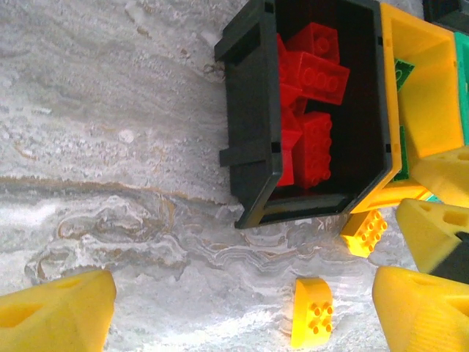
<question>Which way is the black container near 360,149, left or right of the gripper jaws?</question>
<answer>right</answer>
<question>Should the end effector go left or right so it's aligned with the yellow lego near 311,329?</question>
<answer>right</answer>
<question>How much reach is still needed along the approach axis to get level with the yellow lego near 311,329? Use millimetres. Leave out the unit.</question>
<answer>105</answer>
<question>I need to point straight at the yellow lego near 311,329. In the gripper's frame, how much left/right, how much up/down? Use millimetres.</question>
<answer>64 to the right / 164 down</answer>
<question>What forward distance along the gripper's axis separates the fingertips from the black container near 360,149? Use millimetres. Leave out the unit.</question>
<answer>165</answer>
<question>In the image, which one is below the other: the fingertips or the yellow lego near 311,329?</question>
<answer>the yellow lego near 311,329</answer>
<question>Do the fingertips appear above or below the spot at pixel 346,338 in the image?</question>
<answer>above</answer>
